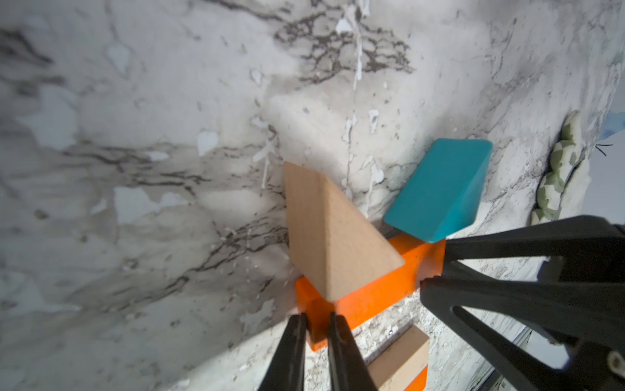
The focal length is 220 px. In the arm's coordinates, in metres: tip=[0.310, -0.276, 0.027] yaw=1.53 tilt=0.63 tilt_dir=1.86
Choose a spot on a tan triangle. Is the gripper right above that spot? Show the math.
Tan triangle: pixel (331, 233)
Spot straight below the gripper: (315, 323)
Offset right in the image ≈ -0.007 m (measured parallel to the ground, though from here the point appears right of the landing spot)
Offset up in the image ≈ 0.048 m
Image right, in the arm's axes = (cos(yaw), sin(yaw)) = (cos(1.53), sin(1.53)) = (0.041, 0.999)
Image up, in the arm's axes = (-sin(yaw), cos(yaw)) = (-0.999, 0.041)
Move = offset right × image right + offset up × image up = -0.007 × (0.041, 0.999) + 0.048 × (-0.999, 0.041) = (-0.048, -0.005) m
Goal = tip + move = (0.310, -0.276) + (-0.048, -0.005) = (0.262, -0.281) m
Length of the move = √((-0.048)² + (-0.005)²) = 0.048 m
Lined up (within 0.02 m)? 0.048 ≥ 0.02, so no
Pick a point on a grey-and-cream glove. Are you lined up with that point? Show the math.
Grey-and-cream glove: pixel (557, 176)
Spot straight below the gripper: (315, 323)
Offset right in the image ≈ 0.359 m
Offset up in the image ≈ 0.026 m
Image right, in the arm's axes = (cos(yaw), sin(yaw)) = (cos(1.53), sin(1.53)) = (0.041, 0.999)
Image up, in the arm's axes = (-sin(yaw), cos(yaw)) = (-0.999, 0.041)
Move = offset right × image right + offset up × image up = 0.359 × (0.041, 0.999) + 0.026 × (-0.999, 0.041) = (-0.011, 0.360) m
Goal = tip + move = (0.310, -0.276) + (-0.011, 0.360) = (0.299, 0.084) m
Length of the move = √((-0.011)² + 0.360²) = 0.360 m
Lined up (within 0.02 m)? 0.360 ≥ 0.02, so no
